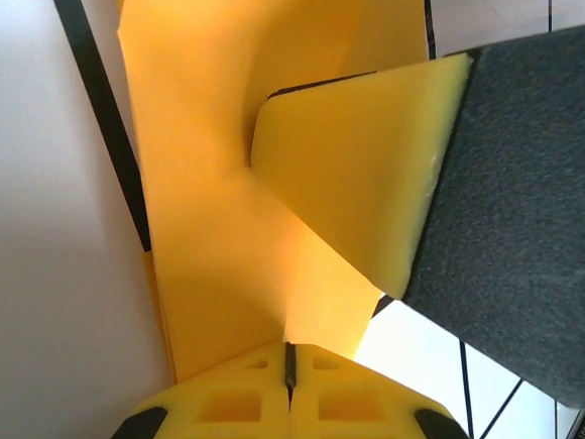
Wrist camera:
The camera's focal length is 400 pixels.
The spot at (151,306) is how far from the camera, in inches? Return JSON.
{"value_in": 3}
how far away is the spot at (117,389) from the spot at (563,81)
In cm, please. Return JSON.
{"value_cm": 8}
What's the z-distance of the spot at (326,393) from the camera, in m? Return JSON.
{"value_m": 0.07}
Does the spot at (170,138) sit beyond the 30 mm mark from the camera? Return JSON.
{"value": true}
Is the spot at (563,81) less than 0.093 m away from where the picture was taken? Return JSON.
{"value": true}
